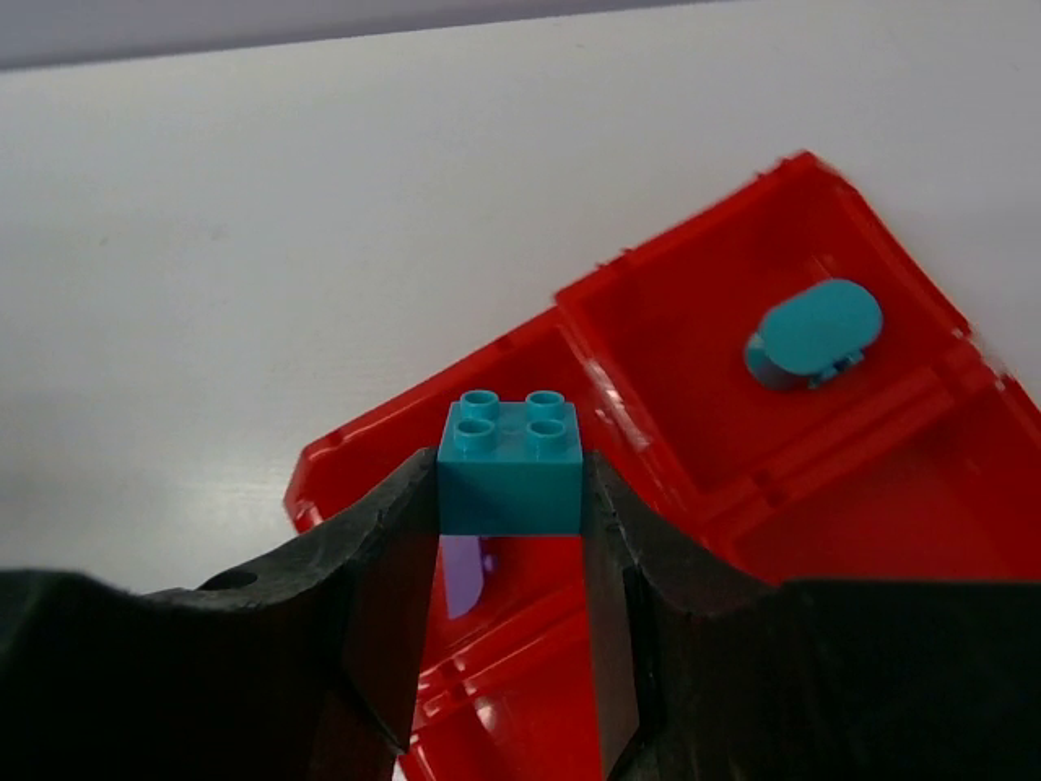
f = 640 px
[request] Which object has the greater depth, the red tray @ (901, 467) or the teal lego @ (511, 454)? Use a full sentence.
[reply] Between the red tray @ (901, 467) and the teal lego @ (511, 454), the greater distance from the camera belongs to the red tray.
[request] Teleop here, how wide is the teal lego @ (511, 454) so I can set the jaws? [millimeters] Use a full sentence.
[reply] The real-world width of the teal lego @ (511, 454) is close to 31 mm.
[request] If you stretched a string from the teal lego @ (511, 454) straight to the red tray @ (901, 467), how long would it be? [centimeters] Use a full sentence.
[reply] The teal lego @ (511, 454) and the red tray @ (901, 467) are 26.9 cm apart.
